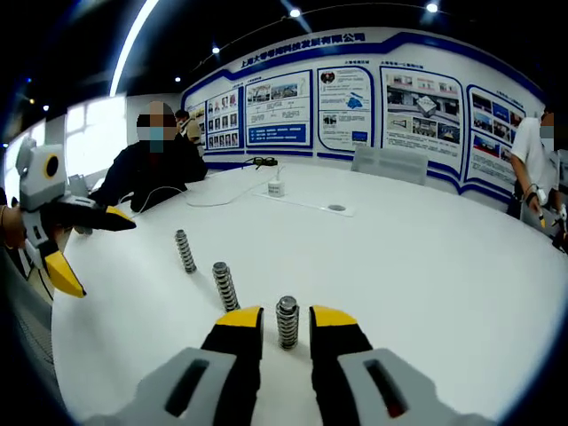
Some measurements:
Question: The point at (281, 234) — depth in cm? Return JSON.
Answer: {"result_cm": 31}

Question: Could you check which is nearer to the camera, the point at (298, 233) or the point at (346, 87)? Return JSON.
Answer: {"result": "point at (298, 233)"}

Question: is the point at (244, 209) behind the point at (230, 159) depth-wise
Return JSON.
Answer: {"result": false}

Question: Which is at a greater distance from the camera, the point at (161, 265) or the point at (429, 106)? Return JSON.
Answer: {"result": "point at (429, 106)"}

